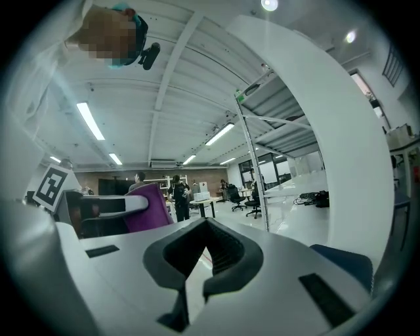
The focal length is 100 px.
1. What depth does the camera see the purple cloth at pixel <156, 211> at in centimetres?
16 centimeters
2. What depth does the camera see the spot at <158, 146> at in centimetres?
342 centimeters
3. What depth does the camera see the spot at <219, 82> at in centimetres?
146 centimeters
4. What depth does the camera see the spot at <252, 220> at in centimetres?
248 centimeters
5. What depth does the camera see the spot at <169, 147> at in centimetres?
368 centimeters
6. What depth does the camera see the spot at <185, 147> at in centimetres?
391 centimeters
